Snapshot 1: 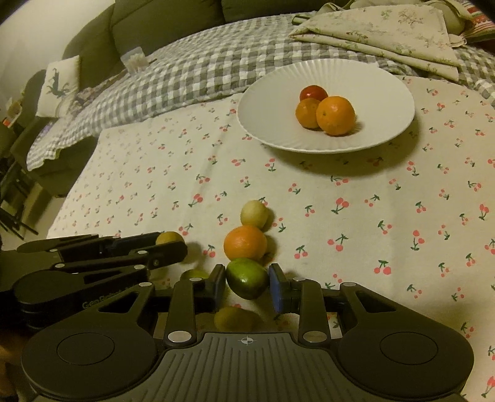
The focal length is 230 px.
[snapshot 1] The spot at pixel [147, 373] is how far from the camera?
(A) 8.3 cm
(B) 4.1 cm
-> (B)
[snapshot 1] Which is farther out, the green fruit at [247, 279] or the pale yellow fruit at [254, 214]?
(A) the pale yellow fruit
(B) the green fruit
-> (A)
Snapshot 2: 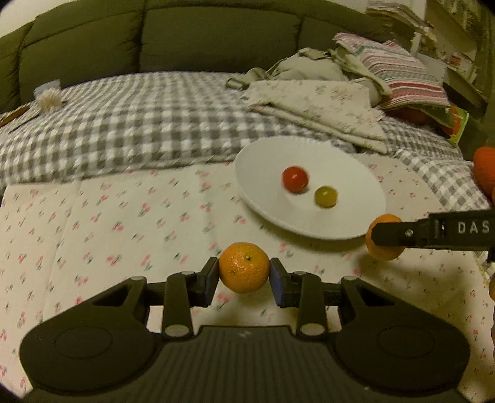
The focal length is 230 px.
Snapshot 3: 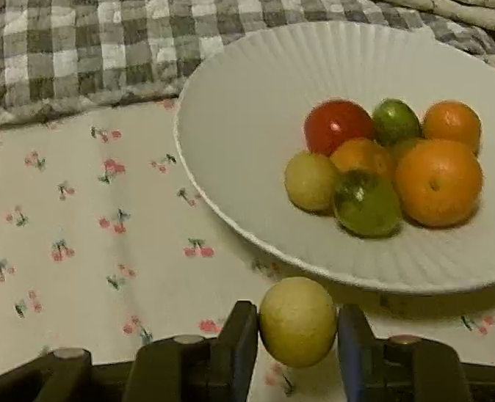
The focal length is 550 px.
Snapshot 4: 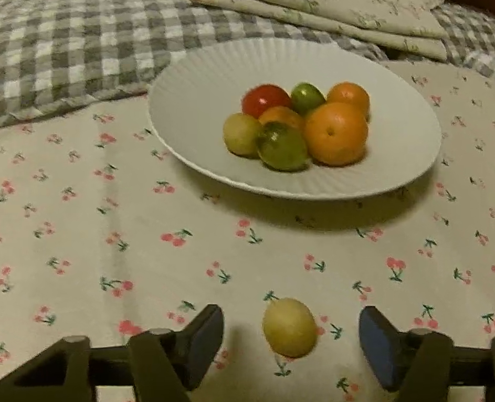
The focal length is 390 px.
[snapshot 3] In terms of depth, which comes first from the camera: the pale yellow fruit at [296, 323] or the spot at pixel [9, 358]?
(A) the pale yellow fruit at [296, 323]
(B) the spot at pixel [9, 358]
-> (A)
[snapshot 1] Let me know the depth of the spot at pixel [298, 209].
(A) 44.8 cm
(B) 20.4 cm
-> (B)
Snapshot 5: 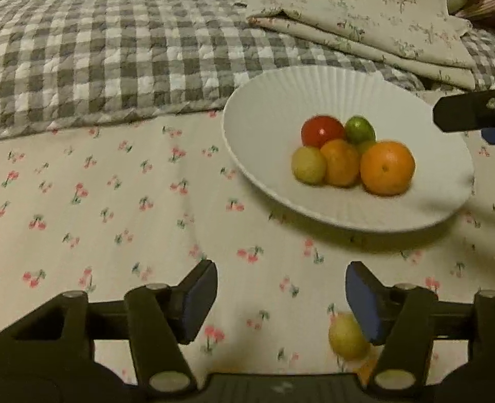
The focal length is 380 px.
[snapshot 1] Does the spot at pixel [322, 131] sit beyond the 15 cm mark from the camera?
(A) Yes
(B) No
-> (A)
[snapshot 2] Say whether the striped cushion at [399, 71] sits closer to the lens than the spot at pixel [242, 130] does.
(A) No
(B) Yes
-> (A)
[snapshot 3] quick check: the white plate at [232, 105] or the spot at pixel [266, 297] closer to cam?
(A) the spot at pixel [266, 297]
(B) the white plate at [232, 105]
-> (A)
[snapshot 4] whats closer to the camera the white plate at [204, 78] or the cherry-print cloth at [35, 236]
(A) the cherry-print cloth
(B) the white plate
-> (A)
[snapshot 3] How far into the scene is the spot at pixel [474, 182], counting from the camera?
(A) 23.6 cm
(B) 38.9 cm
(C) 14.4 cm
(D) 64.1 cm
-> (A)
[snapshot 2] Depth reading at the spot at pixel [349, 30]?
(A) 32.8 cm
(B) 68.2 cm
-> (B)
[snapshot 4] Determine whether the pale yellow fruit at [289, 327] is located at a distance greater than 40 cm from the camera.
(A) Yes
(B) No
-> (B)
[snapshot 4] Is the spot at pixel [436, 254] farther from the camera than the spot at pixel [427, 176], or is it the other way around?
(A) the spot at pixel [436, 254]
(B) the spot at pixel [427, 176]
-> (B)
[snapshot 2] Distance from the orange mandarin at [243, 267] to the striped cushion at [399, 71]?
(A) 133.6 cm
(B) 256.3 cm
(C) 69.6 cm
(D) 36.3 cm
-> (C)
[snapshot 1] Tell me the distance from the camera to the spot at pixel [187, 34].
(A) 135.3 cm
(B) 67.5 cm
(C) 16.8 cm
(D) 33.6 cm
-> (B)
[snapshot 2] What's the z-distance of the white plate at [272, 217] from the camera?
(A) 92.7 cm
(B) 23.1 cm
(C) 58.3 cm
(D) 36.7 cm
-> (B)
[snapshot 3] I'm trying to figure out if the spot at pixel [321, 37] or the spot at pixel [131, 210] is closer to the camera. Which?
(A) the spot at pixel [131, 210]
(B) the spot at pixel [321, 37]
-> (A)
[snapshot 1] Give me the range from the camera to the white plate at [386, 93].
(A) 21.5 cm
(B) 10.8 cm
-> (A)
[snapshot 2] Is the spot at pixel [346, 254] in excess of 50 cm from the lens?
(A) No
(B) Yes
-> (A)
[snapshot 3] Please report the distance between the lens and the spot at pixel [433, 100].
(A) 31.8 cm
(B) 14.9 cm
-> (A)
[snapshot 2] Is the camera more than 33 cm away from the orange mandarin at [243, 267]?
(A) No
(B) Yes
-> (A)
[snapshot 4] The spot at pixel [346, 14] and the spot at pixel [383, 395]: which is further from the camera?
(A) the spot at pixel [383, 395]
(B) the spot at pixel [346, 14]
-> (B)
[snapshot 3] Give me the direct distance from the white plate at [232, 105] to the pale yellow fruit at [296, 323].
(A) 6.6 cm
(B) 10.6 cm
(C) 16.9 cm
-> (C)
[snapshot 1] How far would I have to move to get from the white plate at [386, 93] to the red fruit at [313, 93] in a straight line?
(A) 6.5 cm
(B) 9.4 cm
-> (B)
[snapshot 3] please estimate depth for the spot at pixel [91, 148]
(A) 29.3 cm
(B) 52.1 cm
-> (A)
